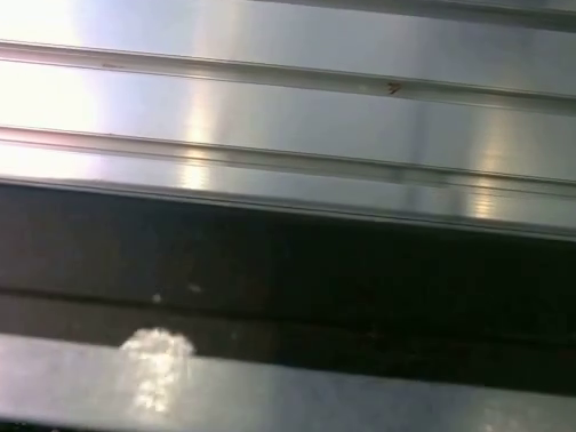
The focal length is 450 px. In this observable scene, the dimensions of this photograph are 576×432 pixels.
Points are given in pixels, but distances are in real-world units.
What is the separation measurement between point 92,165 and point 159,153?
0.032 m

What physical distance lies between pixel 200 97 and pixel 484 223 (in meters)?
0.148

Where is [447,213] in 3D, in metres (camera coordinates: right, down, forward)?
(0.076, -0.001, 0.212)

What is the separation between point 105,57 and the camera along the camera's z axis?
0.724 feet

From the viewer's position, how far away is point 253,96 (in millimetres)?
218

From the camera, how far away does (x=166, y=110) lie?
21.9 cm

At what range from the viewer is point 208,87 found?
21.9 centimetres

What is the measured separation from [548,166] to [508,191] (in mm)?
22

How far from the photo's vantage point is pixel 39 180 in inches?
8.60

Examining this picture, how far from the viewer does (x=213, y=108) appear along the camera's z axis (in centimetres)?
21.8

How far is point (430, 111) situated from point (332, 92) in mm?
48

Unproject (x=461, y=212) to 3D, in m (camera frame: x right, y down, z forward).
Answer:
(0.082, -0.002, 0.212)

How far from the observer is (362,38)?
0.717 feet

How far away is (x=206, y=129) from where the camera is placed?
0.218 meters

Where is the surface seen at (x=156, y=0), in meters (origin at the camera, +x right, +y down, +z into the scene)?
(-0.063, -0.104, 0.221)

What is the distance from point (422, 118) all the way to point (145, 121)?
0.434ft

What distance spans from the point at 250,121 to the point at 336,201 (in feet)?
0.183

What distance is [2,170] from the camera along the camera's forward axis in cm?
21.8
